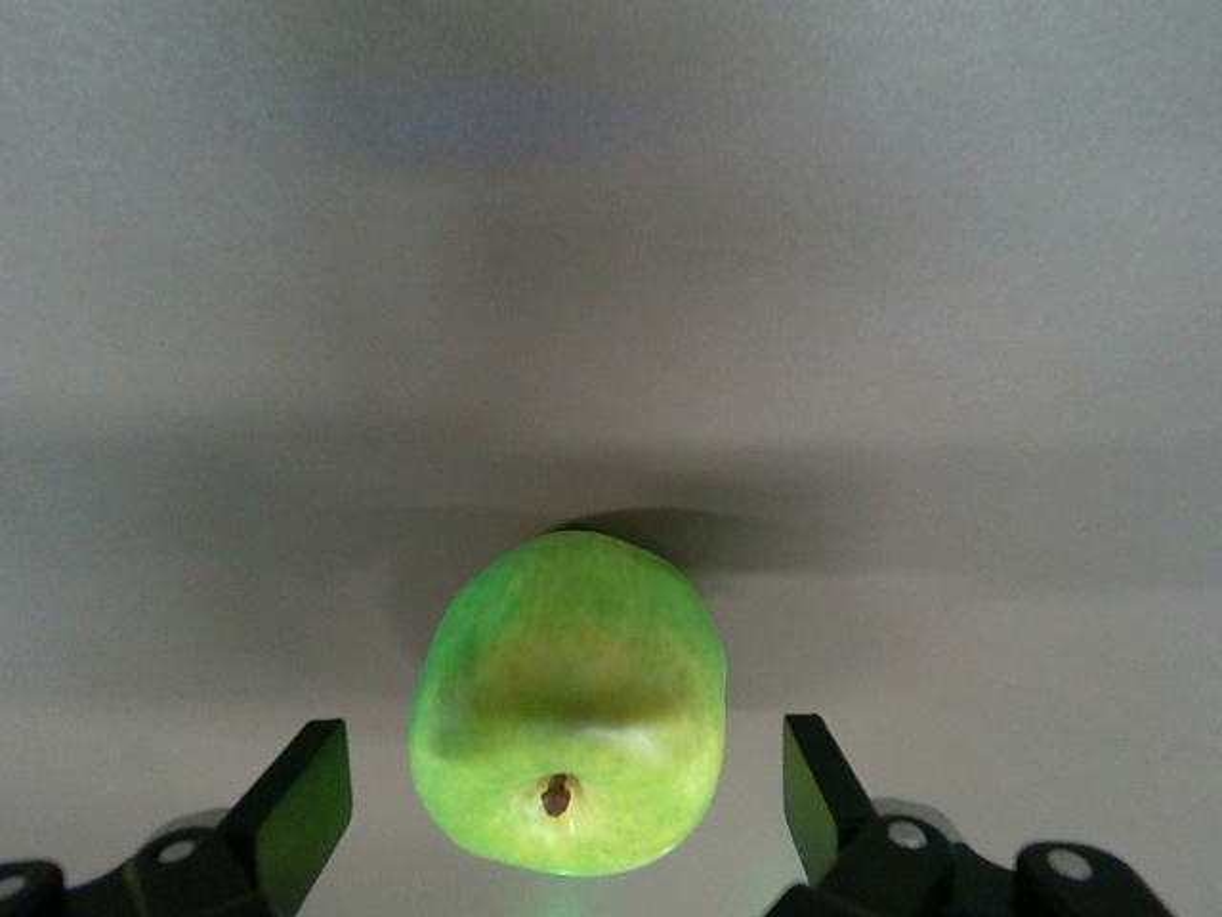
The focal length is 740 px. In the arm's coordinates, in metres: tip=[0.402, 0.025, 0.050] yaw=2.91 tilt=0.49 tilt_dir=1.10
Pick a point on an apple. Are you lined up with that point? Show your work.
Apple: pixel (568, 705)
Going straight down, the gripper lands at: (566, 730)
Offset right in the image ≈ 0.002 m
Offset up in the image ≈ 0.014 m
Image right, in the arm's axes = (cos(yaw), sin(yaw)) = (cos(2.91), sin(2.91)) = (-0.973, 0.230)
Image up, in the arm's axes = (-sin(yaw), cos(yaw)) = (-0.230, -0.973)
Move = offset right · image right + offset up · image up = 0.002 · (-0.973, 0.230) + 0.014 · (-0.230, -0.973) = (-0.005, -0.013) m
Goal = tip + move = (0.402, 0.025) + (-0.005, -0.013) = (0.397, 0.012) m
Length of the move = √((-0.005)² + (-0.013)²) = 0.014 m
Lined up (within 0.02 m)? 0.014 < 0.02, so yes
